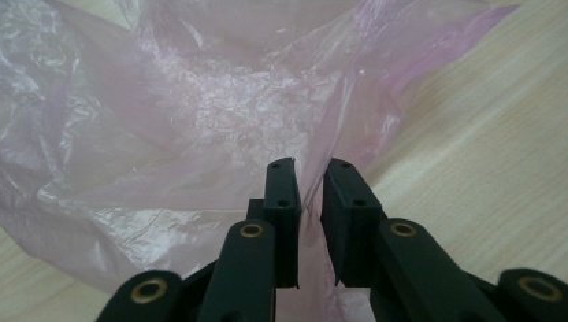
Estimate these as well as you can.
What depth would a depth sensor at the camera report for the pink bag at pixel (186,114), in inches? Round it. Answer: 7 inches
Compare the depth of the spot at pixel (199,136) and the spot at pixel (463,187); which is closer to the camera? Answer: the spot at pixel (463,187)
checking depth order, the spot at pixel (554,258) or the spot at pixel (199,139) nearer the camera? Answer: the spot at pixel (554,258)
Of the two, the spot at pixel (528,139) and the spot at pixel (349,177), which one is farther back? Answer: the spot at pixel (528,139)
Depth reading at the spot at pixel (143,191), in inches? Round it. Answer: 6 inches
